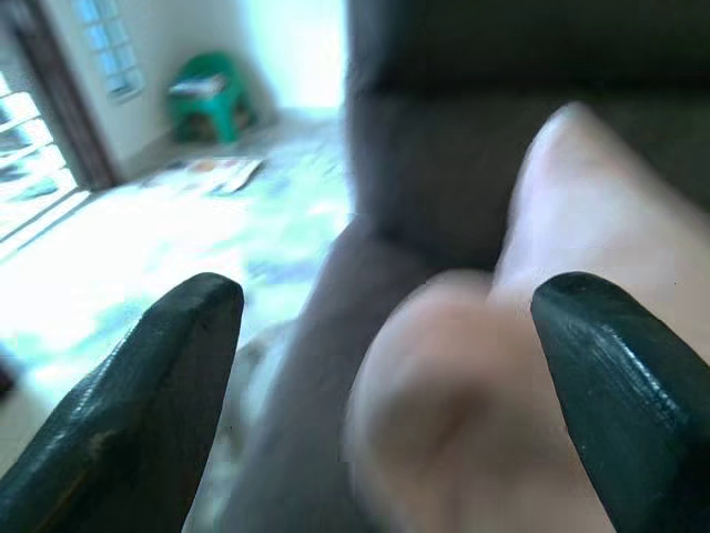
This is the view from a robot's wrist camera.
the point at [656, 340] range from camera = 6.9 centimetres
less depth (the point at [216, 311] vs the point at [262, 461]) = the point at [216, 311]
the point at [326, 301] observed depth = 51.9 centimetres
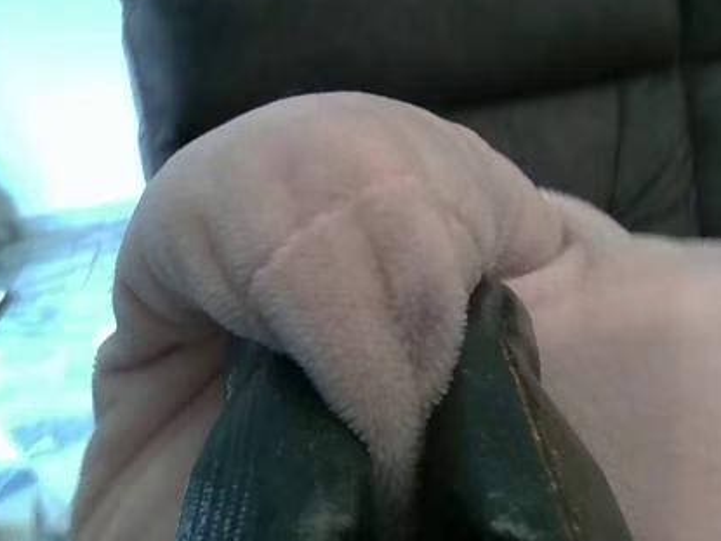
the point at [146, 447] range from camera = 11.5 centimetres
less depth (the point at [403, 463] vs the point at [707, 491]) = the point at [403, 463]
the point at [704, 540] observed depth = 8.6 centimetres
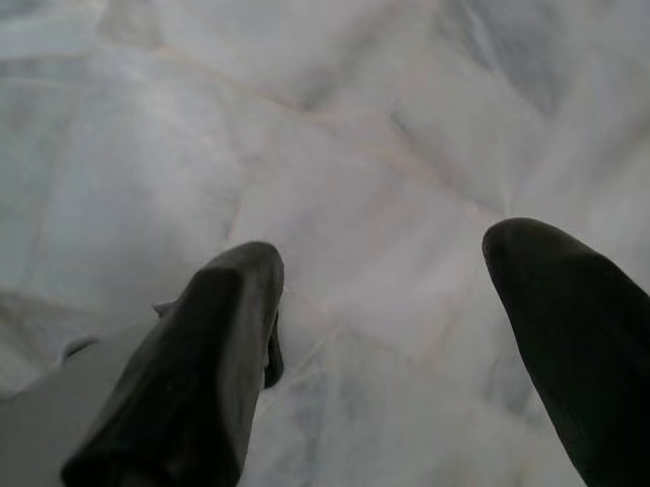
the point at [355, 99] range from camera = 63.5 centimetres
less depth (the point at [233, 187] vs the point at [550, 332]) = the point at [550, 332]
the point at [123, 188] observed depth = 62.0 centimetres
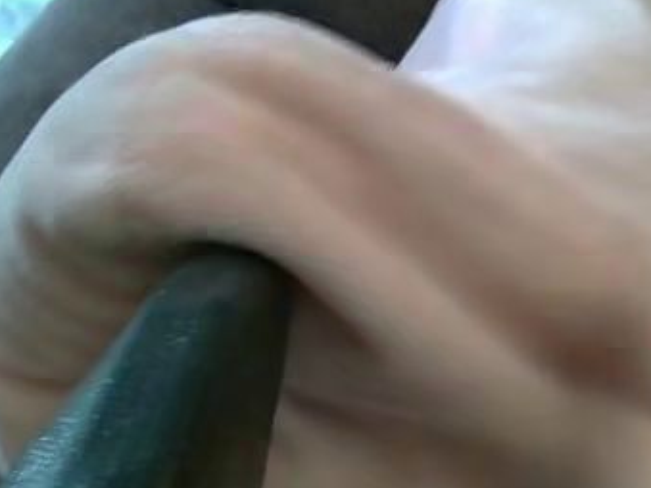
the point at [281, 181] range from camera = 8.7 centimetres
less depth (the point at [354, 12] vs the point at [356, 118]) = the point at [356, 118]
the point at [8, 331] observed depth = 10.5 centimetres
